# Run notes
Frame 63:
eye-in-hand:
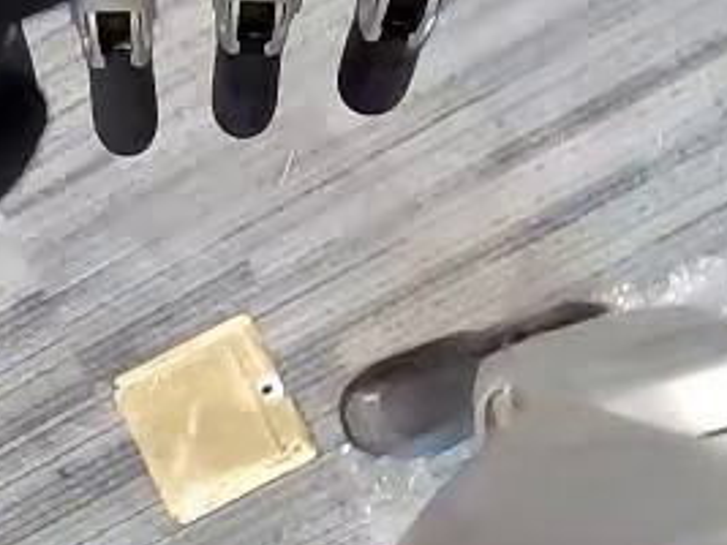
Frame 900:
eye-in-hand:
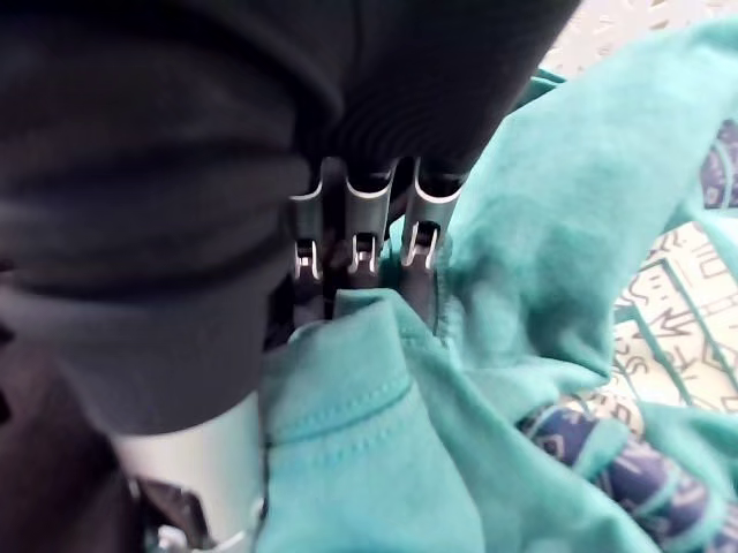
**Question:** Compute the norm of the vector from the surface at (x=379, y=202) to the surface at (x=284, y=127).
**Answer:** 42 mm.

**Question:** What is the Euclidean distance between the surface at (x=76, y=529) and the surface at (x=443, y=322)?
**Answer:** 106 mm.

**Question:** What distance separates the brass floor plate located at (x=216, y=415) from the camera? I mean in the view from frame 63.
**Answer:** 589 mm.

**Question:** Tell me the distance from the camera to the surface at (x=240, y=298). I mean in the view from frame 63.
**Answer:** 594 mm.

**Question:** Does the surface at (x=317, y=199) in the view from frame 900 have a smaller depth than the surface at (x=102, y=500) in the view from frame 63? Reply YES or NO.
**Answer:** YES.

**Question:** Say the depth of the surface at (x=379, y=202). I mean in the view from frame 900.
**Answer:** 92 mm.

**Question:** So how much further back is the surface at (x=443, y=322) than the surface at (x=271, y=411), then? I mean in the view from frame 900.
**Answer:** 35 mm.

